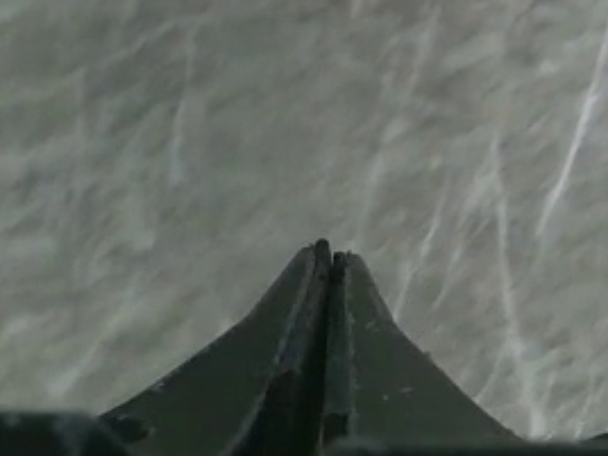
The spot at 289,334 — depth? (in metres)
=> 0.105 metres.
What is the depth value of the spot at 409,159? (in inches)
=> 12.1 inches.
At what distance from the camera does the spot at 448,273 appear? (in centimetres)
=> 33.0 centimetres.
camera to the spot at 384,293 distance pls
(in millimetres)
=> 321 millimetres.
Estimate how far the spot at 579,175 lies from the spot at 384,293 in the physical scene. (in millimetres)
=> 92 millimetres.
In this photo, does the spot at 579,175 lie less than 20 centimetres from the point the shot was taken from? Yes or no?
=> No.
